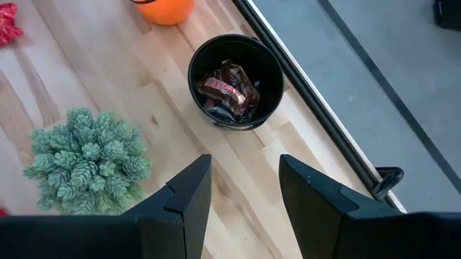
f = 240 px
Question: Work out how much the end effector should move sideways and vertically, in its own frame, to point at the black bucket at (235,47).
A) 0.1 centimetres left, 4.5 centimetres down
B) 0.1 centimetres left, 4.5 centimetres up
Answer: B

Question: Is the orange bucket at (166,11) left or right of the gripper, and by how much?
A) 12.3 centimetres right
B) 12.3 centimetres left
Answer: B

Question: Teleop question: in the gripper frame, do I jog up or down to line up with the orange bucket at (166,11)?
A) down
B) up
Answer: B

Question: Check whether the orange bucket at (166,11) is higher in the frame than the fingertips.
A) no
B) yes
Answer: B

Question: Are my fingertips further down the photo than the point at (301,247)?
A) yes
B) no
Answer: B

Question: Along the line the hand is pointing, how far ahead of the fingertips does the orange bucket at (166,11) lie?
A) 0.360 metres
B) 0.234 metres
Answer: A

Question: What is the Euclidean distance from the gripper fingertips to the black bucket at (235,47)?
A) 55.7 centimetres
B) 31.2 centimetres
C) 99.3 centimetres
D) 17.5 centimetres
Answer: B

